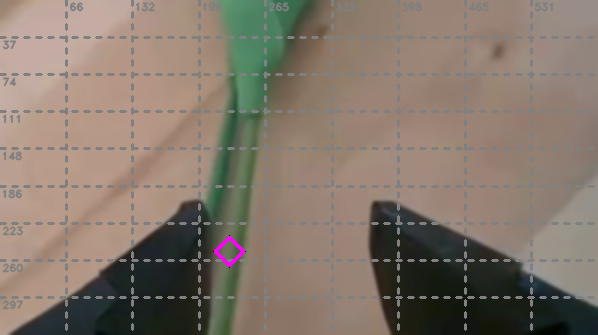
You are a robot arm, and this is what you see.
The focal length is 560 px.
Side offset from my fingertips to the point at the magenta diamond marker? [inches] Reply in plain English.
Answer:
Relative to the jaws, the side-to-side position of the point at the magenta diamond marker is 0.5 inches left.
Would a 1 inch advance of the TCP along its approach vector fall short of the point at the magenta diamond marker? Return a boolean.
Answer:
true
